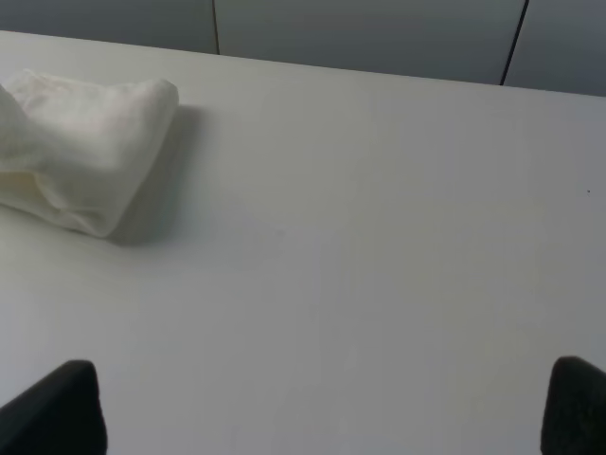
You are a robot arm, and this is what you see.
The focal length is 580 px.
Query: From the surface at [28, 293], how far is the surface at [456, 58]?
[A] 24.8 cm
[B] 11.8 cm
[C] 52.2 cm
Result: C
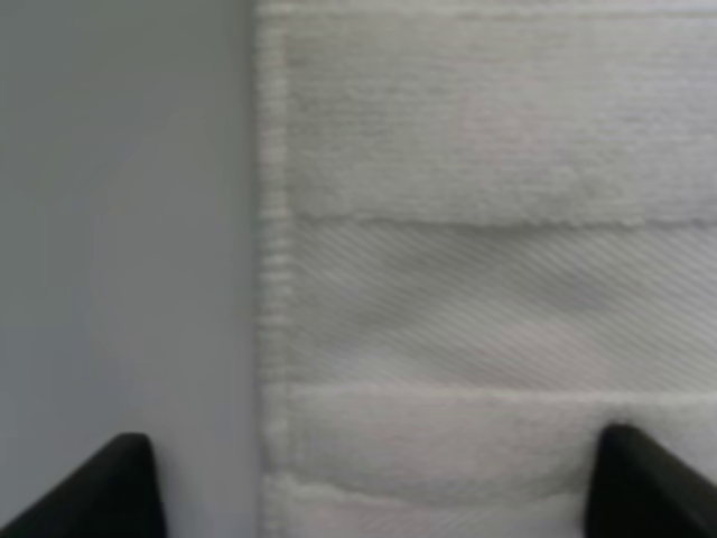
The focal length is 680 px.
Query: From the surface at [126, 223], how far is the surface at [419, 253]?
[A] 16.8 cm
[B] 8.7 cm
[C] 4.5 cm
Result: C
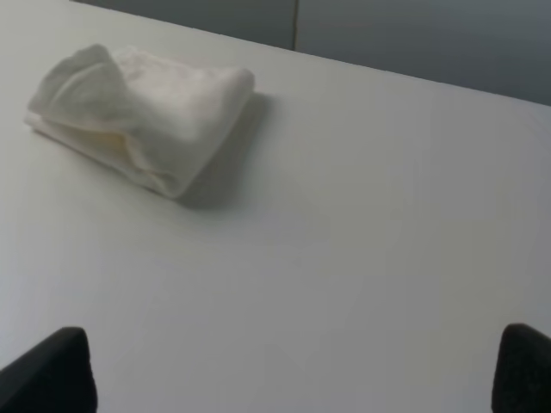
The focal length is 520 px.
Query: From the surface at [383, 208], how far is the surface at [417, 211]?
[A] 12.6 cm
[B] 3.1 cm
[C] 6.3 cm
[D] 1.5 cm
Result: B
